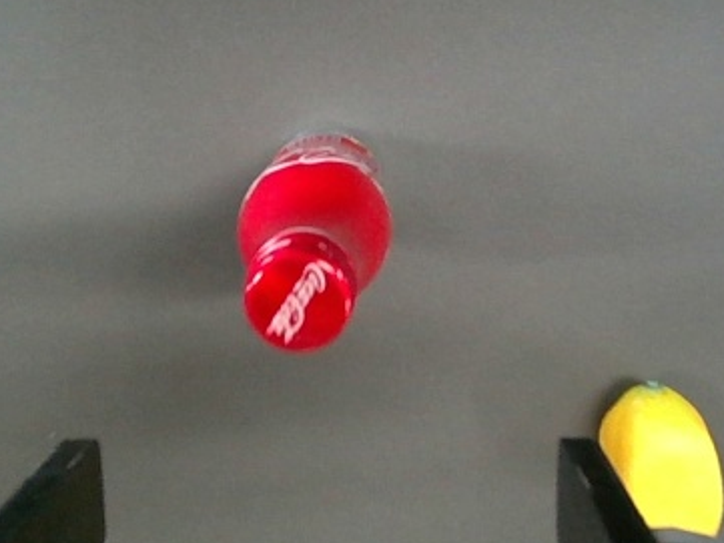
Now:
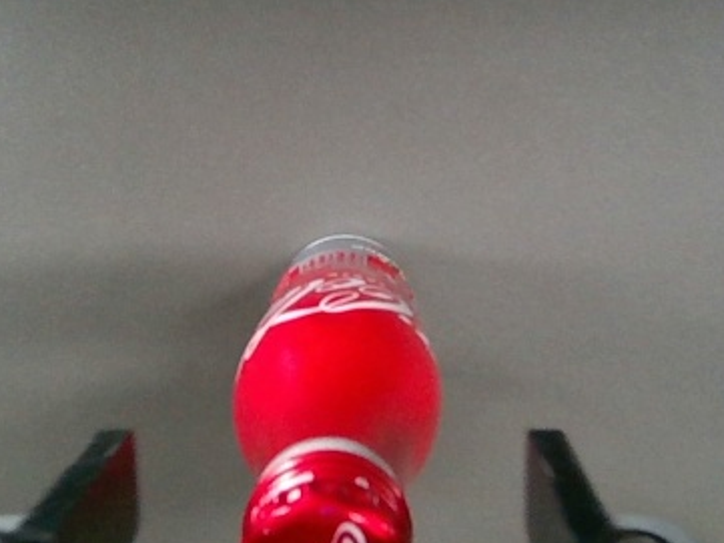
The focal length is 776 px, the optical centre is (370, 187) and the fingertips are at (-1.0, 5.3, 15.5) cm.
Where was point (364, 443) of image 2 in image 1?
[326, 230]
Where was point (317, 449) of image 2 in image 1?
[293, 232]
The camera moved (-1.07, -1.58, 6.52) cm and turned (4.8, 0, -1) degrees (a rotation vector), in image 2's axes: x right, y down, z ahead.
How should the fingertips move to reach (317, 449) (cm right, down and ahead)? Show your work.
In image 1: (293, 232)
Lens distortion: small
Corrected for the turn = (293, 232) rotated by (-4.8, 0, 1) degrees = (291, 296)
Parallax in y = 296 - 449 = -153 px
Pixels from centre = 296 - 187 = 109 px
Depth = (focal length * move down - pixels from centre * move ahead) / parallax = (776 * (-1.58) - 109 * 6.52) / (-153) = (-1226.08 - 710.68) / (-153) = -1936.76 / (-153) = 12.7 cm
Right of the camera = (x - centre x) * depth / focal length = (317 - 370) * 12.7 / 776 = -0.9 cm
Down from the camera = (y - centre y) * depth / focal length = (449 - 187) * 12.7 / 776 = 4.3 cm
Offset = (right, down, depth) - fingertips = (-0.9, 4.3, 12.7) - (-1.0, 5.3, 15.5) = (0.1, -1.0, -2.8) cm
Between the fingers? maybe
